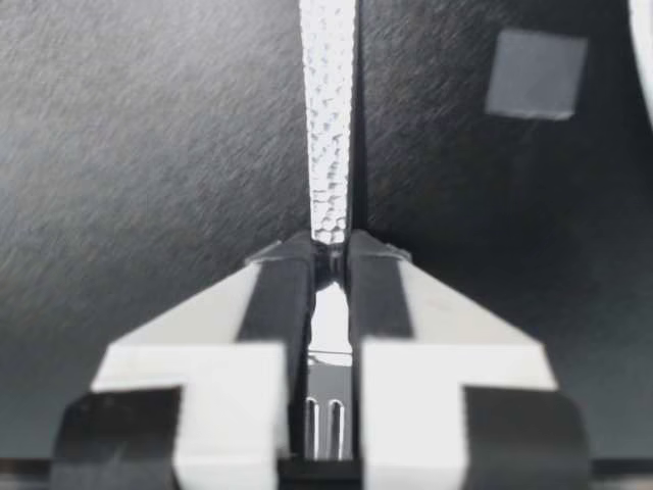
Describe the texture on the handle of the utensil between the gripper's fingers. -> The handle has a hammered, dimpled texture.
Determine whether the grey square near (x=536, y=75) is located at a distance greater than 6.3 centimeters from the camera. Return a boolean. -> True
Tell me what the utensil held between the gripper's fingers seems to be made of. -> It seems to be made of shiny, silver-coloured metal.
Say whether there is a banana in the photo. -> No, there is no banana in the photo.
